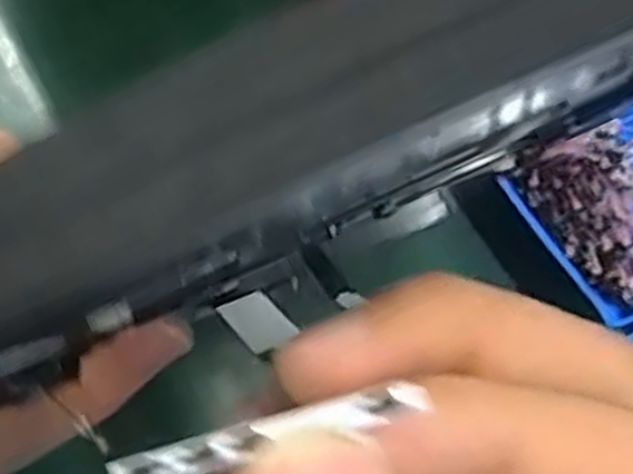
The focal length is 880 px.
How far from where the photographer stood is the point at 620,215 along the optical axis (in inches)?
14.61

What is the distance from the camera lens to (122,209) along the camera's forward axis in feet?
0.372

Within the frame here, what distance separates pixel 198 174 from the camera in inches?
4.52

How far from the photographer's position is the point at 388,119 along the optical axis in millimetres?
118

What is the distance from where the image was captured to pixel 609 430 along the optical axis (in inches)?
4.38

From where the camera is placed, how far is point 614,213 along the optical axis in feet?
1.211

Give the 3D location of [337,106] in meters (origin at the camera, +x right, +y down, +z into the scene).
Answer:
(0.002, -0.017, 0.117)

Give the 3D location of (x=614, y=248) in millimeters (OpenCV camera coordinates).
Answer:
(106, 4, 364)

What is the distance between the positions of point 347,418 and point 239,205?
30mm

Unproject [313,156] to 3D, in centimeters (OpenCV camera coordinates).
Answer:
(-0.1, -1.0, 11.6)

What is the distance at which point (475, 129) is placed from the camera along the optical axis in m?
0.121

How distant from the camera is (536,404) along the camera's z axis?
4.33 inches

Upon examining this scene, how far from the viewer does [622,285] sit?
0.360m
